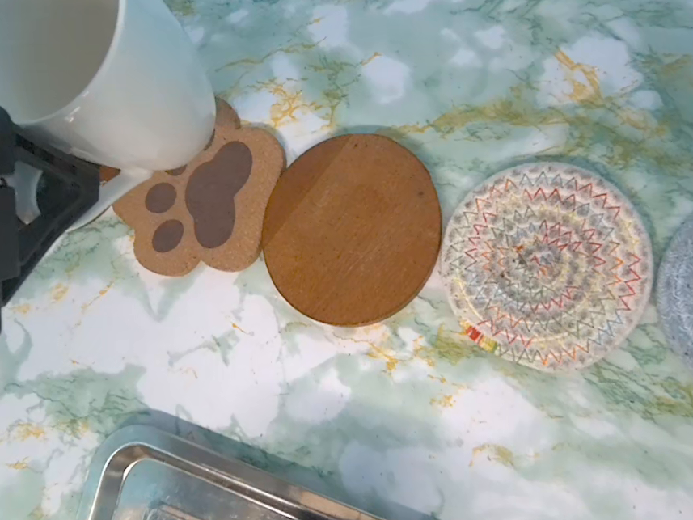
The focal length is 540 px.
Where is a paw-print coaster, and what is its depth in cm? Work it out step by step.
Location: (194, 213)
Edges: (148, 268), (277, 141)
Apparent span = sqrt((277 - 148)^2 + (268 - 141)^2) = 181 px
Real span ≈ 11.6 cm
Depth = focal length * real span / apparent span = 540 * 11.6 / 181 = 34.6 cm
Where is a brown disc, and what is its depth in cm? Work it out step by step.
Location: (350, 226)
Edges: (352, 135), (352, 326)
Apparent span = 326 - 135 = 191 px
Real span ≈ 10.8 cm
Depth = focal length * real span / apparent span = 540 * 10.8 / 191 = 30.5 cm
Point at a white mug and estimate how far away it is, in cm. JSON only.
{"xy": [124, 122], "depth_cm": 22.9}
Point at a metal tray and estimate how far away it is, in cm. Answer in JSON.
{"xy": [183, 506], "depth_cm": 33.3}
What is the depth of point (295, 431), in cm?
32.2
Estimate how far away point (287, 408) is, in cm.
32.6
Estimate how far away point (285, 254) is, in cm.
33.3
